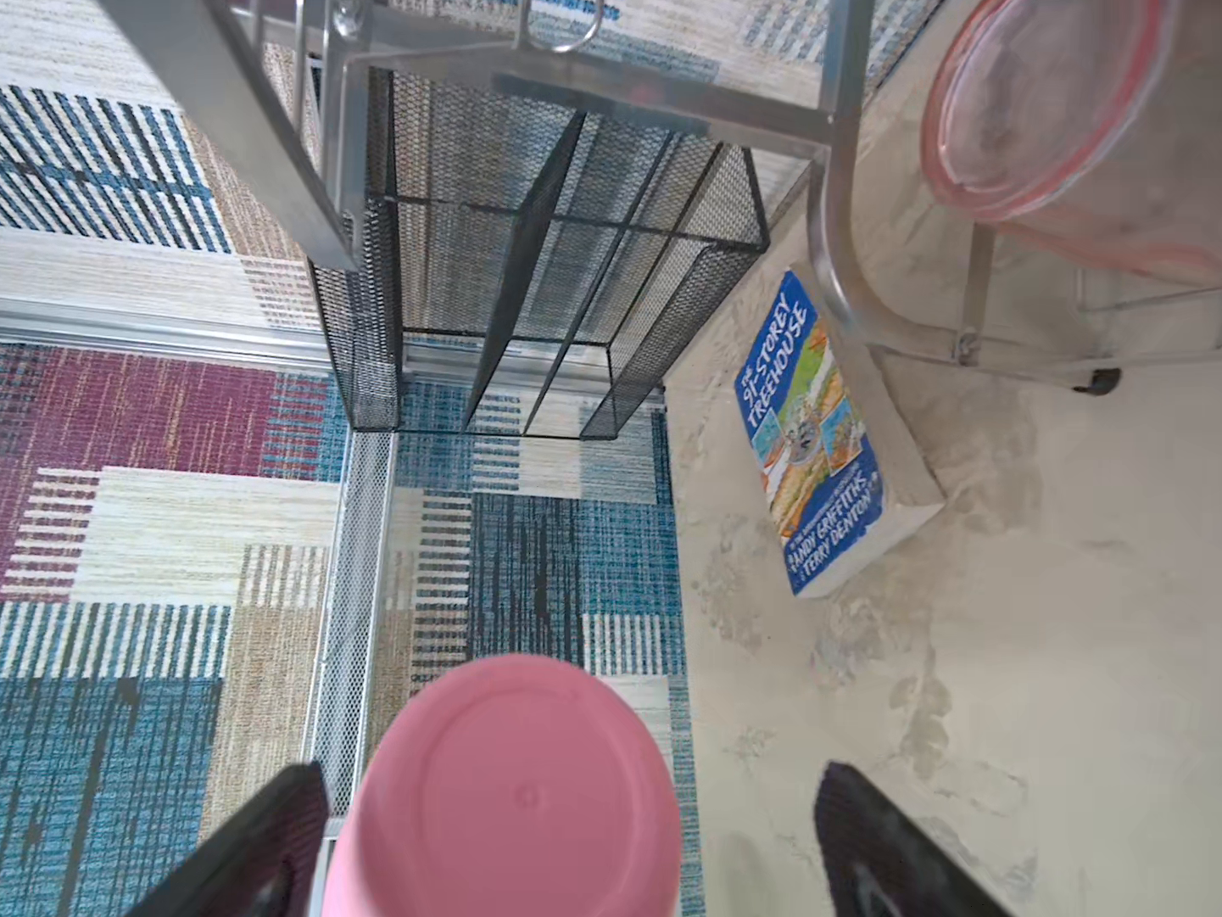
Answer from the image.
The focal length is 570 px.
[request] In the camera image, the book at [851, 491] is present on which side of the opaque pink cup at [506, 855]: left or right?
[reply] right
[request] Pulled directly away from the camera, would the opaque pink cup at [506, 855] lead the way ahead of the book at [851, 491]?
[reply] no
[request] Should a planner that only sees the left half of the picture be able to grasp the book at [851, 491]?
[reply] no
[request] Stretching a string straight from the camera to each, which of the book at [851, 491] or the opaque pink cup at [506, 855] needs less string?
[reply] the opaque pink cup
